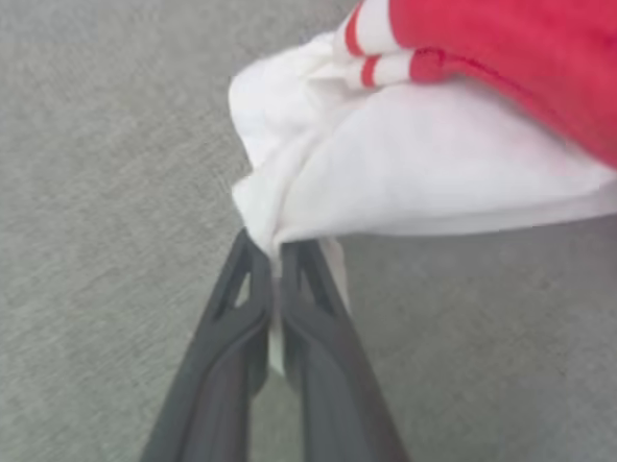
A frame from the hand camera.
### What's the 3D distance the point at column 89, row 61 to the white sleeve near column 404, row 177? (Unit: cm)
About 14.1 centimetres.

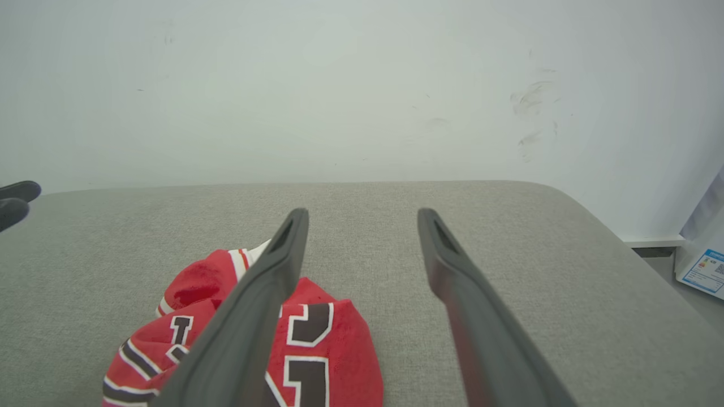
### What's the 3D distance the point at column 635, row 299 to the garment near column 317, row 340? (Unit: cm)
About 32.4 centimetres.

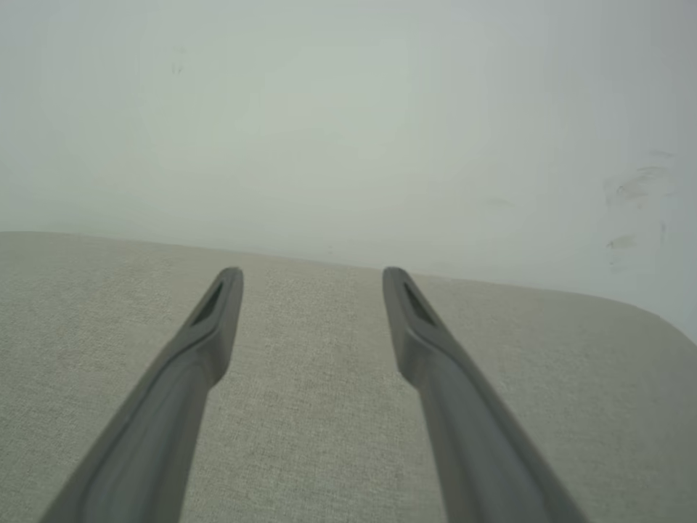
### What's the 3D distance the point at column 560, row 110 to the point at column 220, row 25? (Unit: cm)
About 52.1 centimetres.

